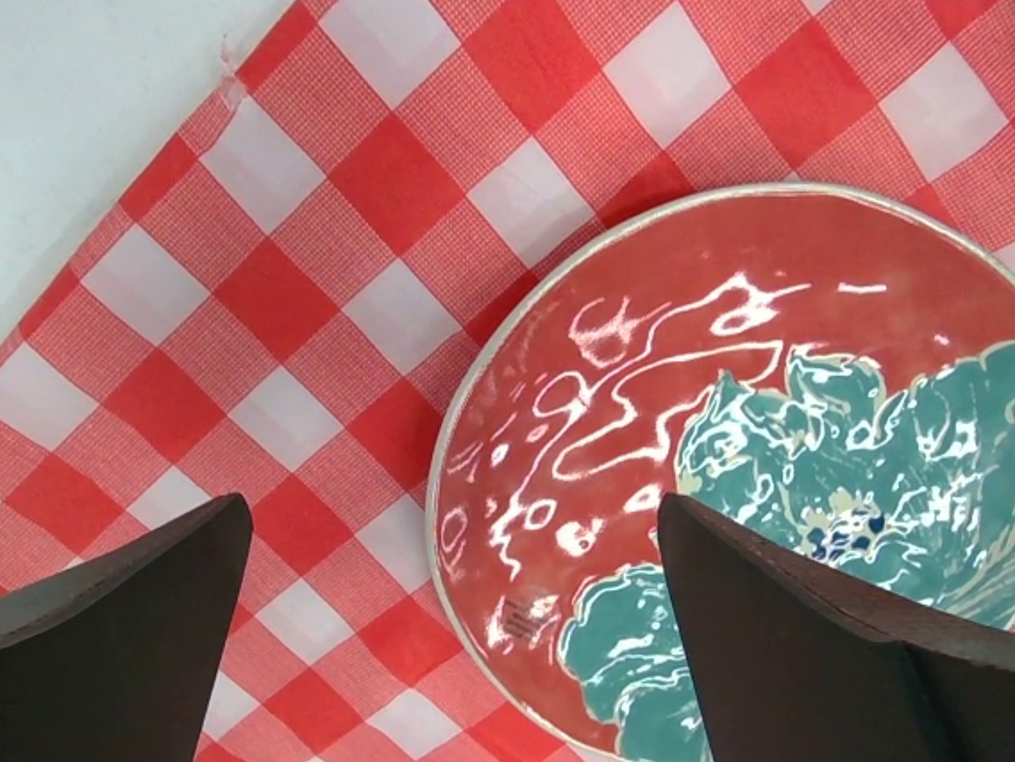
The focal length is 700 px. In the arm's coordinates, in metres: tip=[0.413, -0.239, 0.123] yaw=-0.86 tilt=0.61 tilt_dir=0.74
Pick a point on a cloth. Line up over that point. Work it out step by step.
Cloth: pixel (265, 330)
Spot straight below the gripper: (458, 415)
Error right in the picture ≈ -0.066 m
Error up in the picture ≈ 0.026 m
Picture right, in the arm's axes = (cos(yaw), sin(yaw)) = (cos(-0.86), sin(-0.86)) = (0.652, -0.758)
Picture up, in the arm's axes = (-sin(yaw), cos(yaw)) = (0.758, 0.652)
Move = error right * picture right + error up * picture up = -0.066 * (0.652, -0.758) + 0.026 * (0.758, 0.652) = (-0.023, 0.067) m
Goal = tip + move = (0.413, -0.239) + (-0.023, 0.067) = (0.390, -0.172) m
Distance to move = sqrt((-0.023)^2 + 0.067^2) = 0.071 m
Lined up before the move (within 0.02 m)? 0.071 >= 0.02, so no
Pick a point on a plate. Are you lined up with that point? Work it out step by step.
Plate: pixel (788, 355)
Spot straight below the gripper: (458, 415)
Error right in the picture ≈ 0.110 m
Error up in the picture ≈ 0.017 m
Picture right, in the arm's axes = (cos(yaw), sin(yaw)) = (cos(-0.86), sin(-0.86)) = (0.652, -0.758)
Picture up, in the arm's axes = (-sin(yaw), cos(yaw)) = (0.758, 0.652)
Move = error right * picture right + error up * picture up = 0.110 * (0.652, -0.758) + 0.017 * (0.758, 0.652) = (0.085, -0.072) m
Goal = tip + move = (0.413, -0.239) + (0.085, -0.072) = (0.498, -0.311) m
Distance to move = sqrt(0.085^2 + (-0.072)^2) = 0.111 m
Lined up (within 0.02 m)? 0.111 >= 0.02, so no
